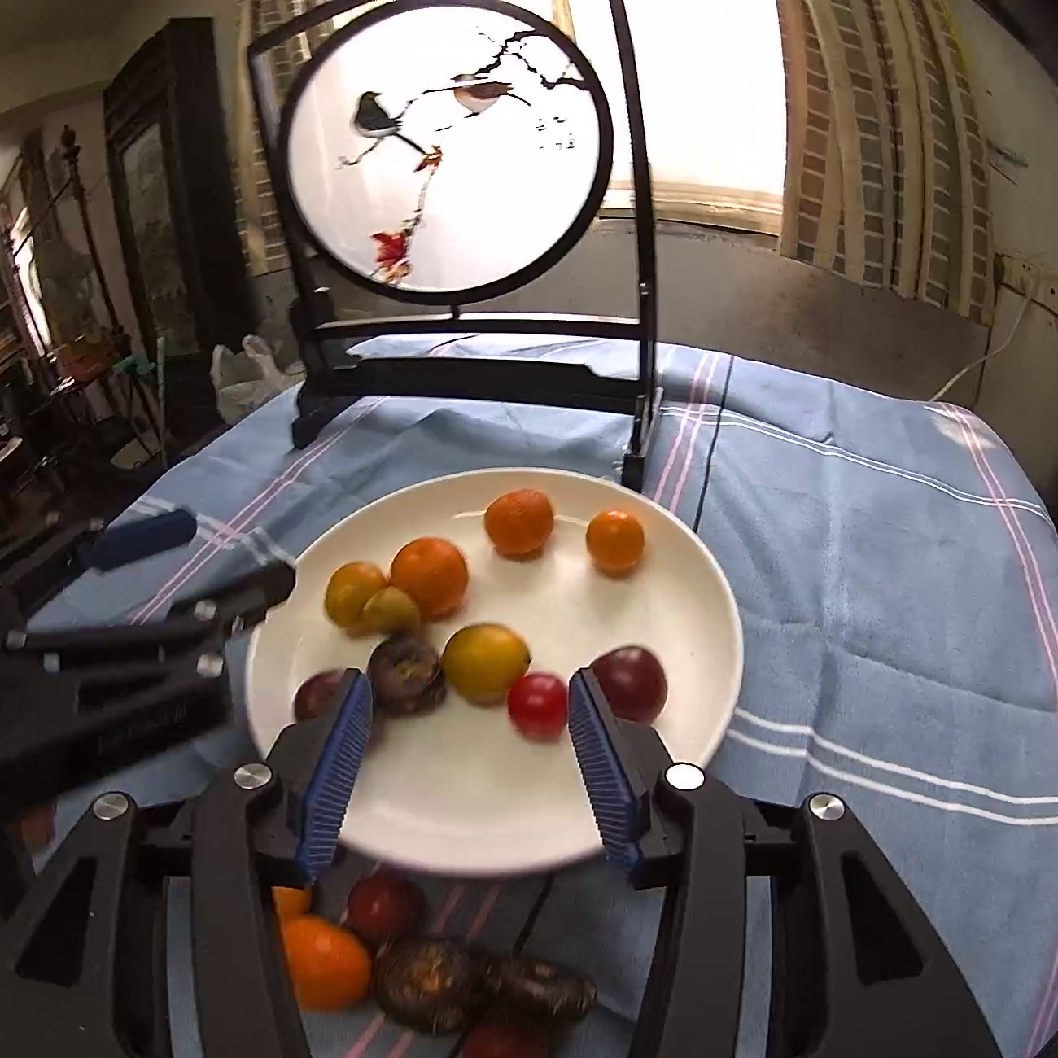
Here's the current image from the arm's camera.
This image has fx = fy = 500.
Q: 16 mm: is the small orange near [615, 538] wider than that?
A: yes
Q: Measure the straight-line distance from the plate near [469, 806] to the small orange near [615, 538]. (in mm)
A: about 163 mm
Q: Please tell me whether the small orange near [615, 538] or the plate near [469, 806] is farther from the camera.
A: the small orange
